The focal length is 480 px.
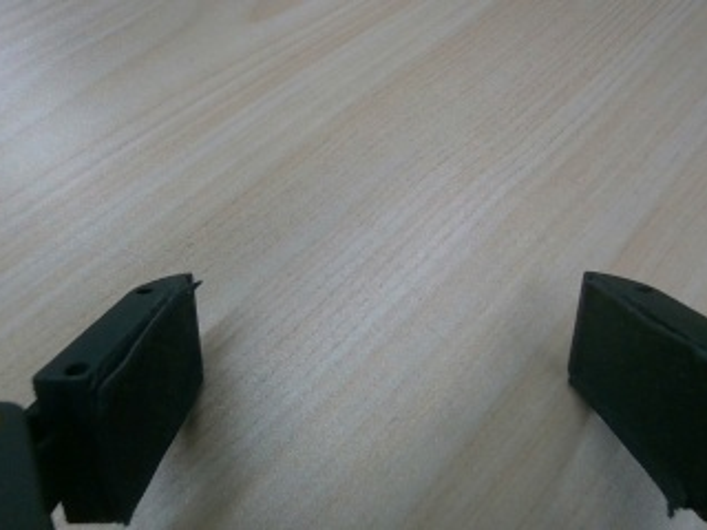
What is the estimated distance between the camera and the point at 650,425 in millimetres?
74

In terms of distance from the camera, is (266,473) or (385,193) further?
(385,193)

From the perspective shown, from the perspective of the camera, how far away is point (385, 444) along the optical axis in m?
0.097

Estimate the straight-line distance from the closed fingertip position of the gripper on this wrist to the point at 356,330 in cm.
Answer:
1.1

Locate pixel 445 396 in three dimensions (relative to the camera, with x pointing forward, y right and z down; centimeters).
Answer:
(10.2, 1.9, 2.8)

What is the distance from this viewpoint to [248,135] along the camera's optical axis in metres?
0.136

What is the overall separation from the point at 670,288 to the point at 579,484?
0.054 m

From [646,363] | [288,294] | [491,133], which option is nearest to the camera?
[646,363]

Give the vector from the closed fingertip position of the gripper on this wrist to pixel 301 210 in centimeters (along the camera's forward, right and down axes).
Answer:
(1.0, -2.1, -2.2)

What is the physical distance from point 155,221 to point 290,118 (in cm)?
4.9

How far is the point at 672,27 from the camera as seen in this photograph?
0.163 m

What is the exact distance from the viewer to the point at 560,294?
11.4 cm

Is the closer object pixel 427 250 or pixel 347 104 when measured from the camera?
pixel 427 250

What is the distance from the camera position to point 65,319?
108 millimetres

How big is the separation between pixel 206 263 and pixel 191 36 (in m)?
0.088

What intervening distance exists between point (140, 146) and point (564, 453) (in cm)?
13.0

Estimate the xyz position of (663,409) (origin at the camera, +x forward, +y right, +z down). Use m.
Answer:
(0.071, 0.046, 0.021)

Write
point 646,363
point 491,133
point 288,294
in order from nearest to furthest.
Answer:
point 646,363 < point 288,294 < point 491,133

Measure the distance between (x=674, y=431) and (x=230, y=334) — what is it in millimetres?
84

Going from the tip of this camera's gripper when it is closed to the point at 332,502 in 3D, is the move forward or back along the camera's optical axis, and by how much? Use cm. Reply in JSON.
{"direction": "back", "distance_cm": 2.2}

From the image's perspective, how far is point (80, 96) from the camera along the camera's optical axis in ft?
0.468

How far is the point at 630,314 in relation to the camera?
77 millimetres

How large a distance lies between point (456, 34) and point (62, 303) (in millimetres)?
142

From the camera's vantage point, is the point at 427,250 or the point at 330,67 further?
the point at 330,67

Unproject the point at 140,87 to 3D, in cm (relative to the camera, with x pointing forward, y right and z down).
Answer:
(14.5, -6.5, -5.4)

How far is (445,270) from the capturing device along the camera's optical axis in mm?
116

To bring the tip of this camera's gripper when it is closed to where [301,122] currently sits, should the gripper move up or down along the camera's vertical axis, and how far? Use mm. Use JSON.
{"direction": "up", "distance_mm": 49}
